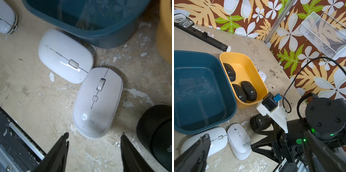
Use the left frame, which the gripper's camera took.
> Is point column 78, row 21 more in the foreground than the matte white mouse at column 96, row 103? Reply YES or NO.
NO.
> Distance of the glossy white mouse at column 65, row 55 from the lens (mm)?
145
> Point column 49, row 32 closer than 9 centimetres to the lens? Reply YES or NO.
NO.
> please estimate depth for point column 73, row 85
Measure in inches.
6.7
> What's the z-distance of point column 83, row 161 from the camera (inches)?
6.4
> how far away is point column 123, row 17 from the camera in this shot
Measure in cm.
13.6
